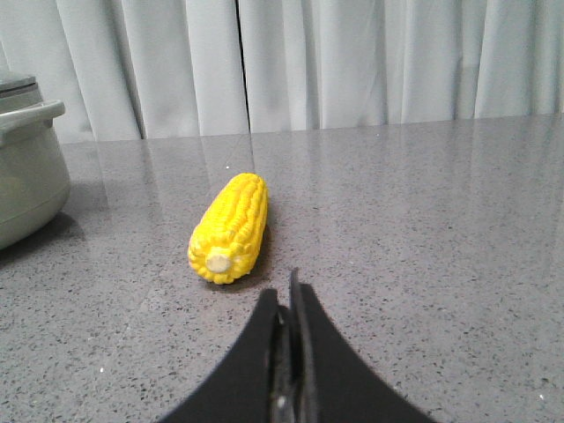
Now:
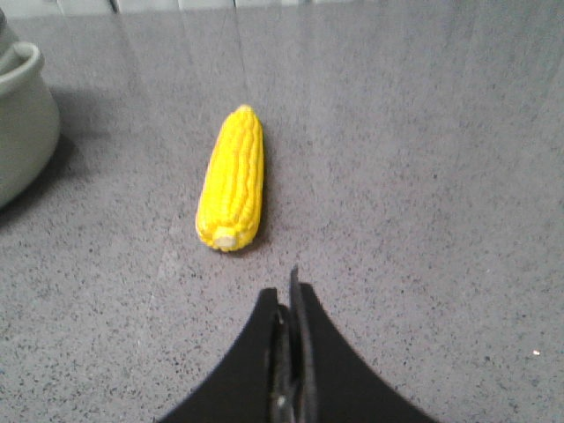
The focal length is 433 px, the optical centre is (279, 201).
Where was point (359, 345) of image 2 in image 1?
[377, 370]
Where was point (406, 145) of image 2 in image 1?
[416, 207]
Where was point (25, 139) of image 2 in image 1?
[30, 186]
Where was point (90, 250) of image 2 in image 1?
[69, 291]
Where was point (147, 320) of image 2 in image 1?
[117, 348]
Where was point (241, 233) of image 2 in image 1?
[237, 255]
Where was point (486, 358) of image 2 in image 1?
[544, 379]
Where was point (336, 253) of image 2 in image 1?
[345, 287]
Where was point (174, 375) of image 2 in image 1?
[138, 402]
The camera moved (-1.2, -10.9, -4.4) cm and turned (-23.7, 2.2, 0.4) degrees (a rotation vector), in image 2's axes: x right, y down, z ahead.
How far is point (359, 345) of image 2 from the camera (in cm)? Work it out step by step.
Same point in image 1: (377, 370)
Lens distortion: small
With the camera's turn undone = (377, 370) rotated by (23.7, -2.2, -0.4) degrees = (354, 182)
Disparity in y = 182 − 345 = -163 px
Pixels from centre = 182 − 201 = -19 px
Depth = (focal length × move down − pixels from centre × move ahead) / disparity = (433 × (-10.9) − (-19) × (-4.4)) / (-163) = (-4719.7 − 83.6) / (-163) = -4803.3 / (-163) = 29.5 cm
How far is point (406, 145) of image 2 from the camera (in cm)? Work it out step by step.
Same point in image 1: (416, 207)
Lens distortion: small
With the camera's turn undone = (416, 207) rotated by (23.7, -2.2, -0.4) degrees = (408, 18)
Disparity in y = 18 − 145 = -127 px
Pixels from centre = 18 − 201 = -183 px
Depth = (focal length × move down − pixels from centre × move ahead) / disparity = (433 × (-10.9) − (-183) × (-4.4)) / (-127) = (-4719.7 − 805.2) / (-127) = -5524.9 / (-127) = 43.5 cm
